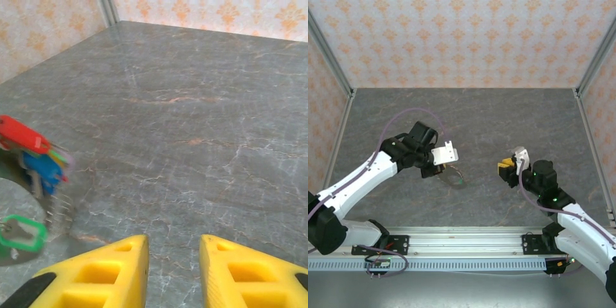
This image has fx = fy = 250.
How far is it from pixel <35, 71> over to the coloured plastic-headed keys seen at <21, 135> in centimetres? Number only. 51.2
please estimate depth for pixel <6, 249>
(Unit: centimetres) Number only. 19.2
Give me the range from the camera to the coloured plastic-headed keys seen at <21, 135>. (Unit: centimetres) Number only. 22.0
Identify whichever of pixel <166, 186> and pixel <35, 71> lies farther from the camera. pixel <35, 71>
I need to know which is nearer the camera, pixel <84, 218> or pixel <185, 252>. pixel <185, 252>
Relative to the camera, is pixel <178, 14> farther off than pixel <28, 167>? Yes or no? yes
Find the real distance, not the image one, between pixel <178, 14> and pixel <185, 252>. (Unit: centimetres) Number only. 63.0
